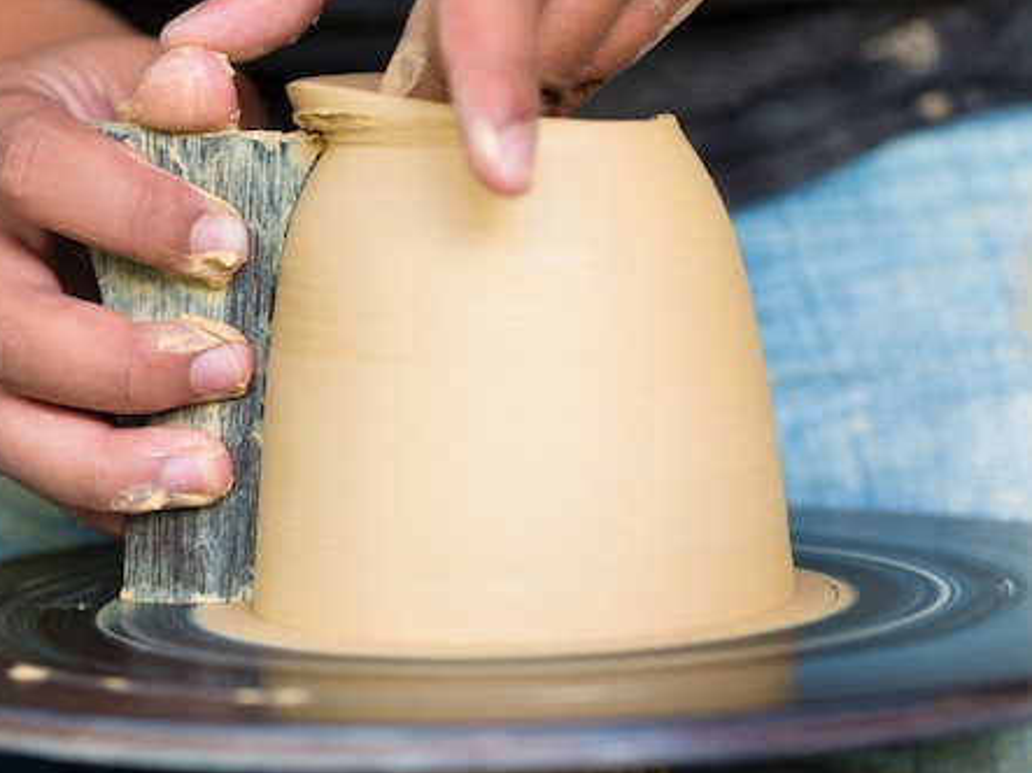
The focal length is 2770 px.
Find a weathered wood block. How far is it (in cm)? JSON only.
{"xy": [243, 306], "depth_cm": 67.8}
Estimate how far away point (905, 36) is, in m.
0.924
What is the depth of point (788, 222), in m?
0.925
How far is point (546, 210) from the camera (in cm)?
62.4
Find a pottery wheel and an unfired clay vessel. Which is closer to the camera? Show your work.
Pottery wheel: at (450, 718), depth: about 55.6 cm
Unfired clay vessel: at (513, 394), depth: about 61.6 cm
Comparison: 55.6 < 61.6
Closer to the camera: pottery wheel
